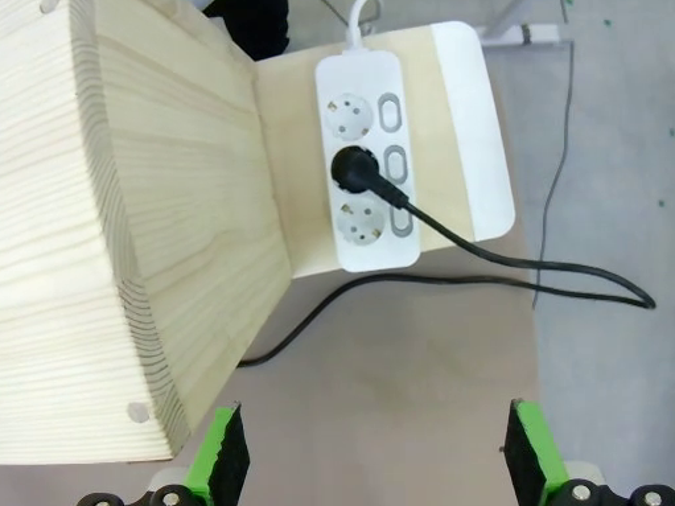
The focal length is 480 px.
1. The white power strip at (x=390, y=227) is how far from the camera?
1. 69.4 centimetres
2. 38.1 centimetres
2
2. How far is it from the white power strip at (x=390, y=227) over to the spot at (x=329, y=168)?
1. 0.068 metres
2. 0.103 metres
1
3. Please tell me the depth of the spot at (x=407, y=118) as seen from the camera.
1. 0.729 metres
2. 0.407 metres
2
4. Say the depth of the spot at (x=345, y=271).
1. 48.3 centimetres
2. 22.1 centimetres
1
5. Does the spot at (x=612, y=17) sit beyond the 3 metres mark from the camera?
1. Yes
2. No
2
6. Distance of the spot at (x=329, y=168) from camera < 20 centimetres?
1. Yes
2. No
2
